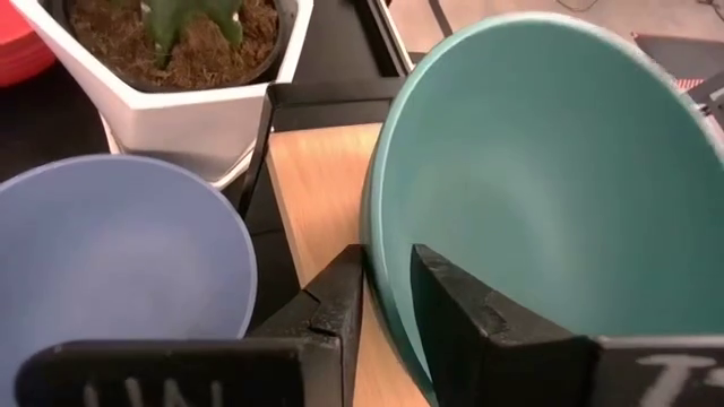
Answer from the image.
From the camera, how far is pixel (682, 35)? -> 2864 mm
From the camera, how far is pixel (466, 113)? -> 146 mm
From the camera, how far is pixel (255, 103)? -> 188 mm
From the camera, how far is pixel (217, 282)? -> 243 mm
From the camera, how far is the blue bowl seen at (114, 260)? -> 240 mm
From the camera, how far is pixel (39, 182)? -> 194 mm
